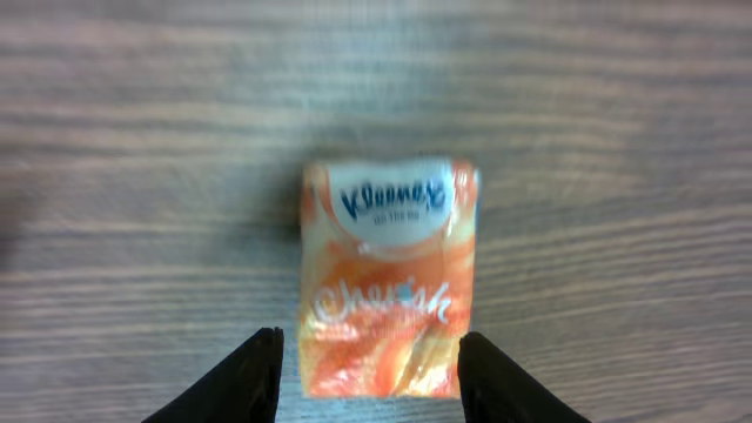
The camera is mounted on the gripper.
Fingers up or down in cam image for the long orange package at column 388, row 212 ... up
the long orange package left/right from fingers ... right: 4 mm
